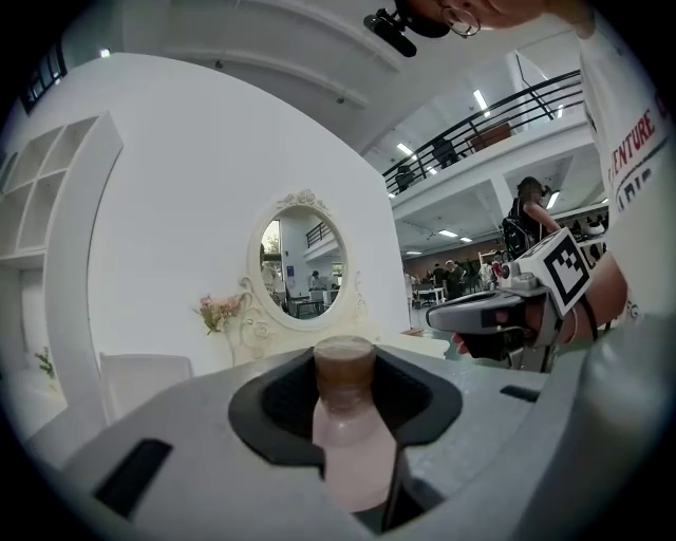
Estimate the camera's range to the spot at pixel [259, 238]. Use metres. Number only.
Answer: 0.652
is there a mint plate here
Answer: Nope.
depth check: the spot at pixel [264, 194] beyond the spot at pixel [457, 181]?
Answer: Nope.
